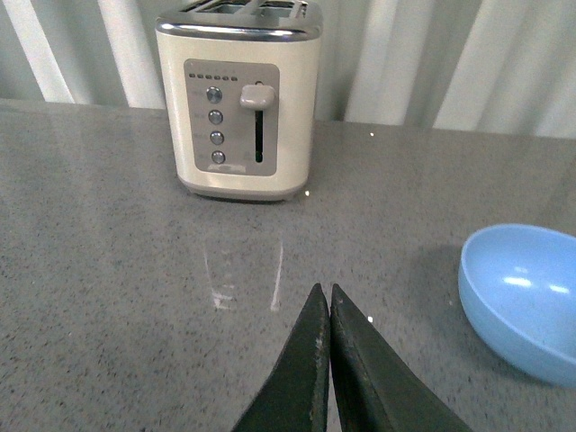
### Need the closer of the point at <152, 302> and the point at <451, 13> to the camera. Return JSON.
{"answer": "point at <152, 302>"}

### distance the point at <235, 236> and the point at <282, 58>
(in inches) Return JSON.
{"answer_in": 6.7}

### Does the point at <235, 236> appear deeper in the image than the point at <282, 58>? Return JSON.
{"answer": true}

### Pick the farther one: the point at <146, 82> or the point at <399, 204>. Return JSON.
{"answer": "point at <146, 82>"}

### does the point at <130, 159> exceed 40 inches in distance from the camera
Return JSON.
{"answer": false}

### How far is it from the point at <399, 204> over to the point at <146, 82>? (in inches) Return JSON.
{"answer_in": 18.8}

